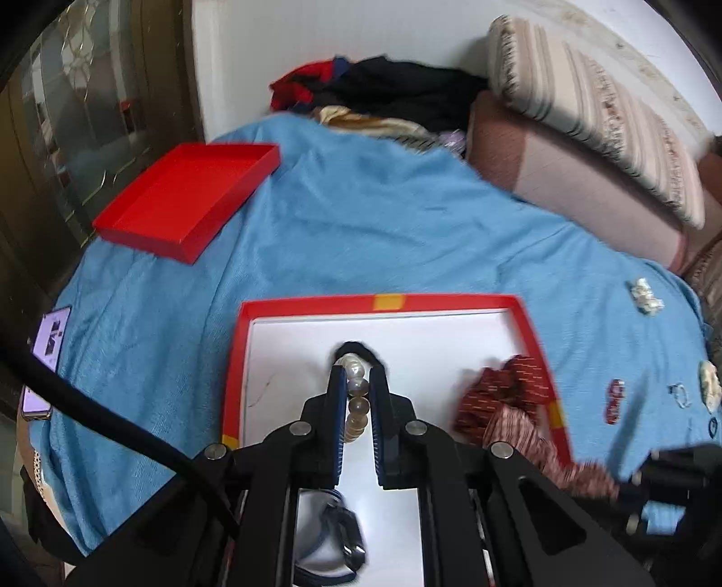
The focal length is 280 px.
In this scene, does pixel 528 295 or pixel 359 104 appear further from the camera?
pixel 359 104

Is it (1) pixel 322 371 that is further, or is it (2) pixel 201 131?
(2) pixel 201 131

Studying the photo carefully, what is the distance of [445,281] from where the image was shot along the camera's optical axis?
29.2cm

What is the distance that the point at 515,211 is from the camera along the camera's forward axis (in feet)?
1.395

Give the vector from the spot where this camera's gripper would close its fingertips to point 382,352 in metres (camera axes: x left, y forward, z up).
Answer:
(-0.020, 0.097, -0.007)

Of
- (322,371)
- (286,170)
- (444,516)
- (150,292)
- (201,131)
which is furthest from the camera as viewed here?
(201,131)

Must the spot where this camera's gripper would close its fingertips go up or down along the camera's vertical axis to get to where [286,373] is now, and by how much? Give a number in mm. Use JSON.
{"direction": "down", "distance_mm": 21}

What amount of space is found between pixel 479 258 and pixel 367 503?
295 millimetres

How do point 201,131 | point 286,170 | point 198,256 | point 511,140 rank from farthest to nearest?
point 201,131, point 511,140, point 286,170, point 198,256

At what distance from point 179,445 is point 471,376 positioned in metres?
0.247

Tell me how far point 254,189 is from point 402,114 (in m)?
0.359

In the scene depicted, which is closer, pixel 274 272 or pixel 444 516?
pixel 444 516

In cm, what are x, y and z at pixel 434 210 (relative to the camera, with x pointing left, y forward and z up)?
(-10.9, 37.2, 13.3)

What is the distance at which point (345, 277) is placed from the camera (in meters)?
0.281

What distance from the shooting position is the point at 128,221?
30.7cm

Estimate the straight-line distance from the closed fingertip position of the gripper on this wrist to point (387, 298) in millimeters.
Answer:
115

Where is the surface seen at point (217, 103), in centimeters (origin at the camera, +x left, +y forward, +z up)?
(50.6, 70.4, 71.4)

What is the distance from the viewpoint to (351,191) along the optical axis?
1.245ft

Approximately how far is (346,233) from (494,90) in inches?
18.04

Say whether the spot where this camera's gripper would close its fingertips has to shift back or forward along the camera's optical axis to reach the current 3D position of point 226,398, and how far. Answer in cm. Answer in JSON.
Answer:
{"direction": "forward", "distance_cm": 3.7}

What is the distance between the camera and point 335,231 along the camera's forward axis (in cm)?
32.4

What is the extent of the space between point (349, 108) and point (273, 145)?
0.253 metres

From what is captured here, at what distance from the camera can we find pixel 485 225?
0.365m

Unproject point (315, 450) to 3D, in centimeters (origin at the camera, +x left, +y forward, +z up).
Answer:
(1.3, 7.3, -4.4)

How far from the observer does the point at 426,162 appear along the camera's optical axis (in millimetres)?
423

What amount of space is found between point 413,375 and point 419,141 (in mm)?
449

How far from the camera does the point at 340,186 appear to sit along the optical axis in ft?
1.262
